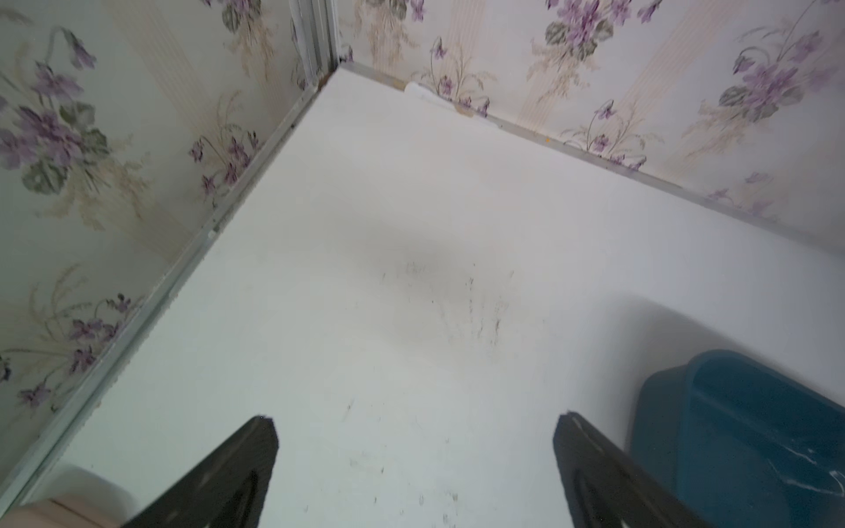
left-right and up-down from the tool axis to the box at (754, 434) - right 317 millimeters and down 175 millimeters
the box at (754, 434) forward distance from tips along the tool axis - 116 millimeters
